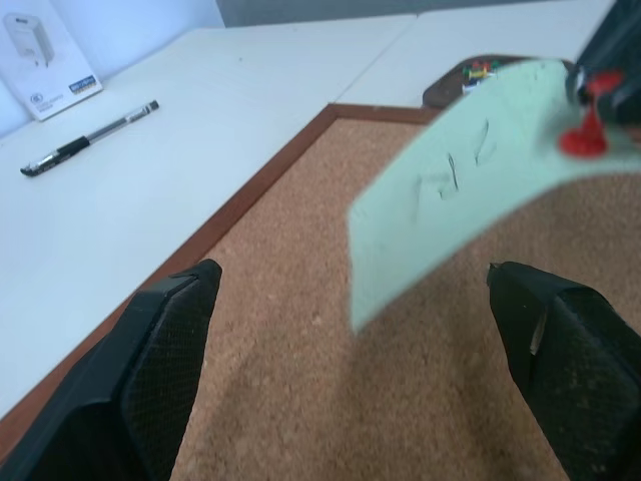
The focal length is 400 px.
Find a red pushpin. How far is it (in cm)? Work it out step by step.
Position in the image: (586, 140)
Endpoints: (580, 156), (599, 73)
Size in pixels = sqrt((599 - 580)^2 + (156 - 73)^2) = 85 px
Physical size ≈ 1.3 cm
Depth = focal length * physical size / size in pixels = 400 * 1.3 / 85 = 6.1 cm
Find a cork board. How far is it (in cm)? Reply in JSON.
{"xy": [415, 398], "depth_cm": 13.0}
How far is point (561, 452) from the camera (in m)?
0.07
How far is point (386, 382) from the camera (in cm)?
13.6
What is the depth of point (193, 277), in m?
0.09
